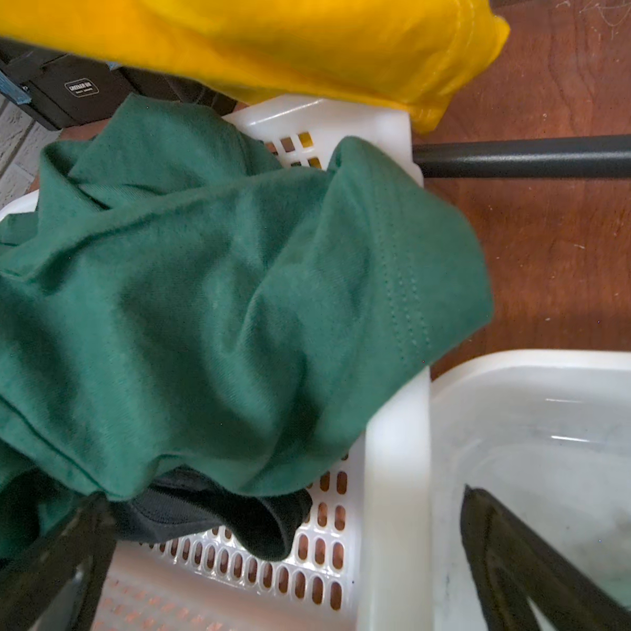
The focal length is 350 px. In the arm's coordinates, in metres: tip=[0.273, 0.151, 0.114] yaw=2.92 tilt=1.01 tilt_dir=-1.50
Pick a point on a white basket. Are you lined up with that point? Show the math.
White basket: at (193, 579)
Spot straight below the gripper: (378, 510)
Error right in the image ~ -0.107 m
Error up in the image ~ -0.033 m
Image right, in the arm's axes = (cos(yaw), sin(yaw)) = (cos(2.92), sin(2.92)) = (-0.976, 0.220)
Image up, in the arm's axes = (-sin(yaw), cos(yaw)) = (-0.220, -0.976)
Move = error right * image right + error up * image up = -0.107 * (-0.976, 0.220) + (-0.033) * (-0.220, -0.976) = (0.112, 0.009) m
Target = tip + move = (0.273, 0.151) + (0.112, 0.009) = (0.385, 0.160) m
Length of the move = sqrt(0.112**2 + 0.009**2) = 0.112 m
Lined up (within 0.02 m)? 0.112 >= 0.02, so no
